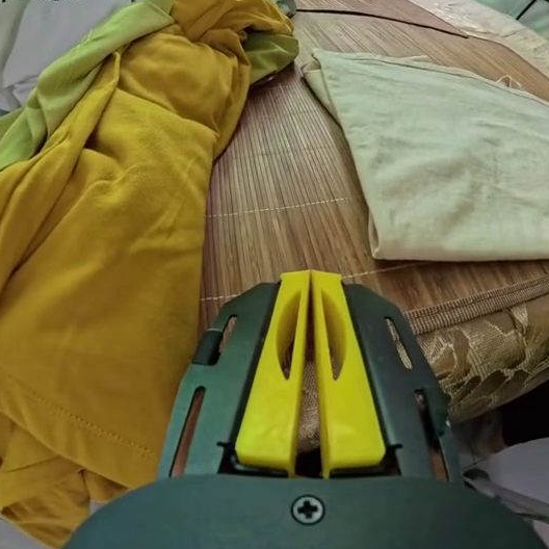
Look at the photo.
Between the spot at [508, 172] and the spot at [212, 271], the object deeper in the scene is the spot at [508, 172].
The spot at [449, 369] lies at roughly 195 millimetres from the camera.
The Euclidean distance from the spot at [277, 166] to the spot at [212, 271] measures 138 millimetres.
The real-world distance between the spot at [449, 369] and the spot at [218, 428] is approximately 200 millimetres.
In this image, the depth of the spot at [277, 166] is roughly 295 millimetres.
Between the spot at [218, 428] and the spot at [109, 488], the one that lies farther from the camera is the spot at [109, 488].
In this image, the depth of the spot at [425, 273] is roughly 222 millimetres.
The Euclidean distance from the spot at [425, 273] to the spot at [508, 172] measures 224 millimetres.
